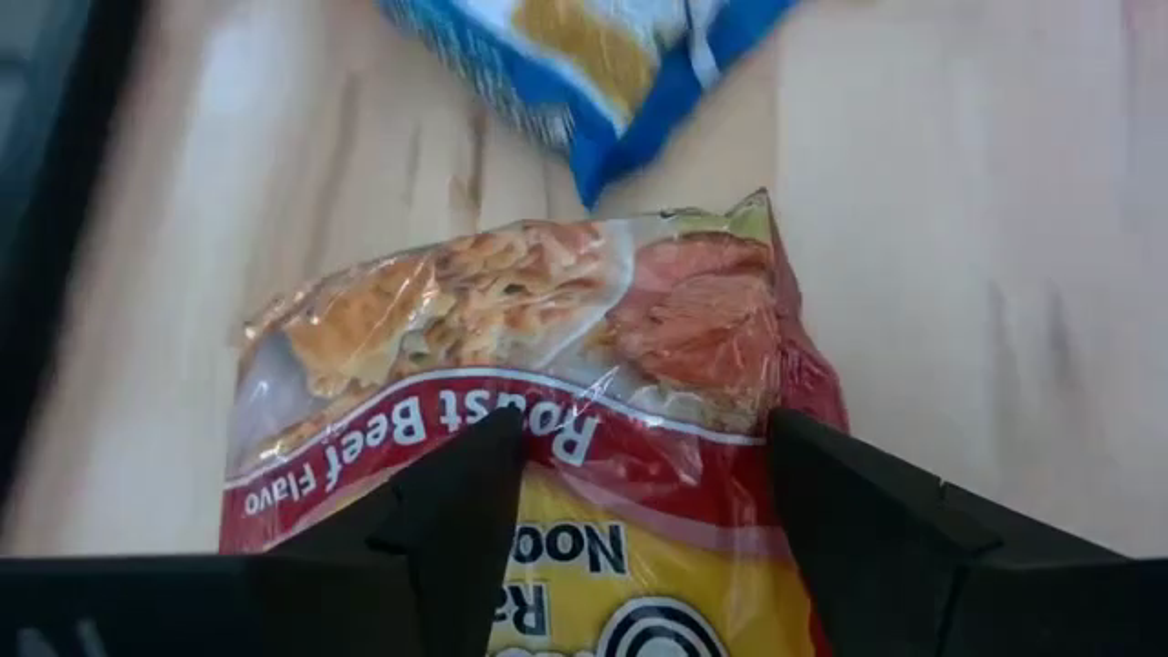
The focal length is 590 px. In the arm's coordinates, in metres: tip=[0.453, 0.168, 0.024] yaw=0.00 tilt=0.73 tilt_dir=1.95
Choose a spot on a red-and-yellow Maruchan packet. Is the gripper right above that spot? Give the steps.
Red-and-yellow Maruchan packet: pixel (614, 325)
Going straight down, the gripper lands at: (644, 437)
Error right in the picture ≈ -0.003 m
Error up in the picture ≈ 0.020 m
Picture right, in the arm's axes = (cos(yaw), sin(yaw)) = (cos(0.00), sin(0.00)) = (1.000, 0.000)
Picture up, in the arm's axes = (-sin(yaw), cos(yaw)) = (0.000, 1.000)
Move = error right * picture right + error up * picture up = -0.003 * (1.000, 0.000) + 0.020 * (0.000, 1.000) = (-0.003, 0.020) m
New position = tip + move = (0.453, 0.168) + (-0.003, 0.020) = (0.450, 0.188) m
Distance to move = sqrt((-0.003)^2 + 0.020^2) = 0.02022 m
Lined up (within 0.02 m)? 0.02022 >= 0.02, so no
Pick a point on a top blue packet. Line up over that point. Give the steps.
Top blue packet: pixel (594, 72)
Going straight down, the gripper lands at: (644, 437)
Error right in the picture ≈ -0.010 m
Error up in the picture ≈ 0.090 m
Picture right, in the arm's axes = (cos(yaw), sin(yaw)) = (cos(0.00), sin(0.00)) = (1.000, 0.000)
Picture up, in the arm's axes = (-sin(yaw), cos(yaw)) = (0.000, 1.000)
Move = error right * picture right + error up * picture up = -0.010 * (1.000, 0.000) + 0.090 * (0.000, 1.000) = (-0.010, 0.090) m
New position = tip + move = (0.453, 0.168) + (-0.010, 0.090) = (0.443, 0.258) m
Distance to move = sqrt((-0.010)^2 + 0.090^2) = 0.091 m
Lined up to begin with (within 0.02 m)? 0.091 >= 0.02, so no
